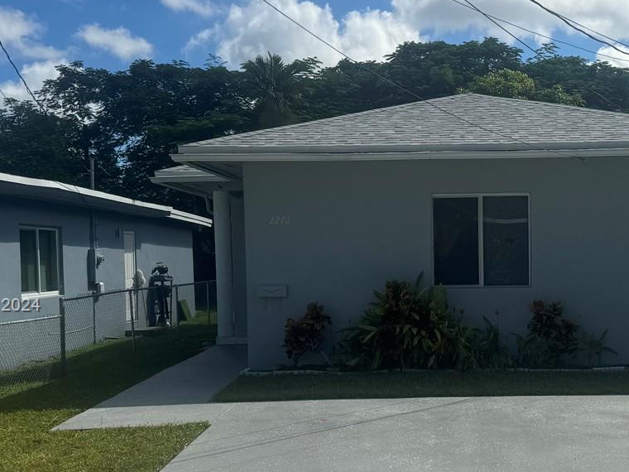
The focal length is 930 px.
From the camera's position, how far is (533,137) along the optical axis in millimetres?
11399

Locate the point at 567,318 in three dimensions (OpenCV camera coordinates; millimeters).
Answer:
(3187, 1030, 11479)

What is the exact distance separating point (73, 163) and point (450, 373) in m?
33.1

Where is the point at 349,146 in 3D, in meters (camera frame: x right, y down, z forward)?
(0.44, -1.07, 11.36)

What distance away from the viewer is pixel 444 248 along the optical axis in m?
11.7

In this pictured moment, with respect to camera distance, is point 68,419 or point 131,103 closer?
point 68,419

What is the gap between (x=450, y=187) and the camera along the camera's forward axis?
1165 cm

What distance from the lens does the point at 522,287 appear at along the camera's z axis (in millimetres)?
11583

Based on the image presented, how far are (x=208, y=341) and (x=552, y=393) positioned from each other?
8.68 metres

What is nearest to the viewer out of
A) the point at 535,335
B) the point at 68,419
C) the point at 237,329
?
the point at 68,419

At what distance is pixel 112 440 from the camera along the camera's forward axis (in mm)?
8140

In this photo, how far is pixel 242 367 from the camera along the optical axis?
42.2ft

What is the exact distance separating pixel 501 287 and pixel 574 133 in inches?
83.8

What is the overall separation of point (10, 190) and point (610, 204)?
863cm

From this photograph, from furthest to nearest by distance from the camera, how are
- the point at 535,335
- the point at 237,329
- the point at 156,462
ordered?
the point at 237,329 > the point at 535,335 > the point at 156,462

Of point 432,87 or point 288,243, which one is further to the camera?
point 432,87

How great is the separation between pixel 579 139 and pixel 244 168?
4108 mm

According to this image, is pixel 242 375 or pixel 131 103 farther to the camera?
pixel 131 103

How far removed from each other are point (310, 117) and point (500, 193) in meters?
25.1

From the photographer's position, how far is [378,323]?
1128cm

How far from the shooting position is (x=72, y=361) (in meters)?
14.2

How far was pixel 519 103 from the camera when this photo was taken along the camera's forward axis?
45.9ft

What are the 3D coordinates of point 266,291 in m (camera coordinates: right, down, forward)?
(-0.59, 0.70, 11.85)
